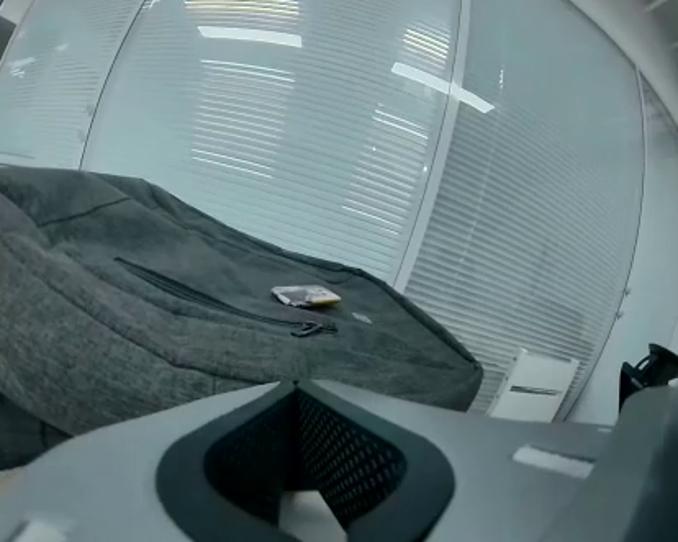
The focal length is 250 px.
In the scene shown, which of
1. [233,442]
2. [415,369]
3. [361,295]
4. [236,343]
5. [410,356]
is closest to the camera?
[233,442]

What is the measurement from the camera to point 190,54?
0.517m

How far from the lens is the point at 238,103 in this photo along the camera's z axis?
0.571 meters

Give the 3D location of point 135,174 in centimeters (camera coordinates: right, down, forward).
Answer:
(-61.4, -30.0, 56.8)

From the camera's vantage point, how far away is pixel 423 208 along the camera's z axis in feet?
2.110

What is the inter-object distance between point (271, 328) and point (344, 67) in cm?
74.9

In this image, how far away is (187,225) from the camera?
28.0cm

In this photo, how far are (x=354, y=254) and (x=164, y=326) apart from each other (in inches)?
23.74

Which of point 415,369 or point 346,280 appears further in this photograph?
point 346,280

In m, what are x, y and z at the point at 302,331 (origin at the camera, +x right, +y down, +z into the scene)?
(-0.025, 0.043, 0.171)

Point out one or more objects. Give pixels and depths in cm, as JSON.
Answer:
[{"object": "small card", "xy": [305, 295], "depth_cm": 25.0}]

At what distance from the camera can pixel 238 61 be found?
544mm

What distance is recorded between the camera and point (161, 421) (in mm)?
59

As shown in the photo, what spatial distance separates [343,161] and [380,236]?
22.9 cm

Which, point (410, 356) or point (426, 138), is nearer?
point (410, 356)

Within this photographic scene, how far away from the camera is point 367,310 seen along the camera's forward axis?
31.3 cm

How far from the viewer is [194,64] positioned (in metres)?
0.526

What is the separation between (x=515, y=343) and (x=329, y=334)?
0.882m
